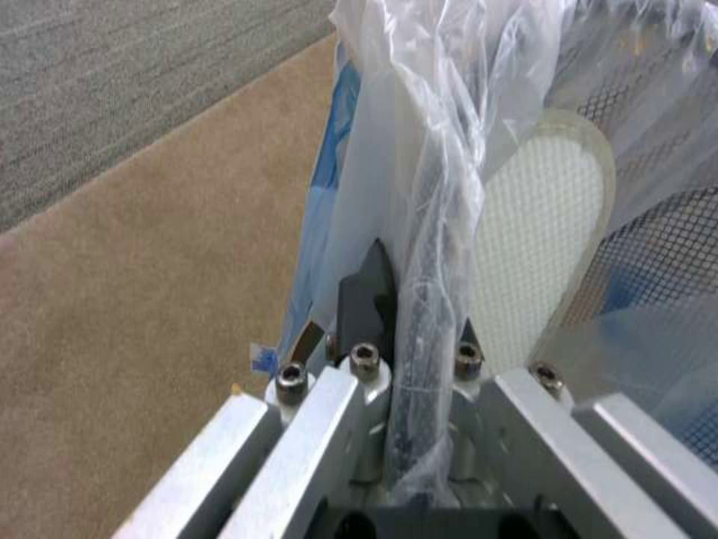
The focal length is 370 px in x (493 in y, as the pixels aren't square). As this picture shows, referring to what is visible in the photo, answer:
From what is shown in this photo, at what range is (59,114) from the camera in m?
0.564

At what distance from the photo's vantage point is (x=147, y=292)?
19.74 inches

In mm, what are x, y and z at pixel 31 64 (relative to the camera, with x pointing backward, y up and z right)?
(-581, 250, -522)

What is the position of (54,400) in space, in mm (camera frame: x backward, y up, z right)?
(-415, -110, -348)

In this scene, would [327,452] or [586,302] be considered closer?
[327,452]

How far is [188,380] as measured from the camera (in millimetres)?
475

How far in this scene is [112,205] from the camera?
0.533m

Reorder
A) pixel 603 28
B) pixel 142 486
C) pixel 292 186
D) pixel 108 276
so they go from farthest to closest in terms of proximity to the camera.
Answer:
pixel 292 186 → pixel 108 276 → pixel 142 486 → pixel 603 28

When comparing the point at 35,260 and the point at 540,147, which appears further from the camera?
the point at 35,260

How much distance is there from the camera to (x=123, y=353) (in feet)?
1.510

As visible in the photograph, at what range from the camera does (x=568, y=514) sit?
0.065 meters

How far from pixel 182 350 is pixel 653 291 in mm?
494

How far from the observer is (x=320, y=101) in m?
0.788

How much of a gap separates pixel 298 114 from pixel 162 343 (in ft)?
1.429

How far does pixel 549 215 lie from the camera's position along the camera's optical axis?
165mm

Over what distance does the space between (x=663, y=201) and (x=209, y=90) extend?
716 mm

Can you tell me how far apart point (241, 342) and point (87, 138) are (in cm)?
34.8

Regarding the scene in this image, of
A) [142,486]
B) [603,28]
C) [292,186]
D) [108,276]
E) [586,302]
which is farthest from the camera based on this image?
[292,186]

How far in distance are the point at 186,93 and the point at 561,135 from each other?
2.253 feet

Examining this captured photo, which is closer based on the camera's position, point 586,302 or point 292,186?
point 586,302

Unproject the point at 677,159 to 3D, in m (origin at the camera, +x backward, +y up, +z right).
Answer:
(-0.165, 0.039, 0.145)

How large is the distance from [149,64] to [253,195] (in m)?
0.282

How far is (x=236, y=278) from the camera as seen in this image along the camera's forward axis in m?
0.556
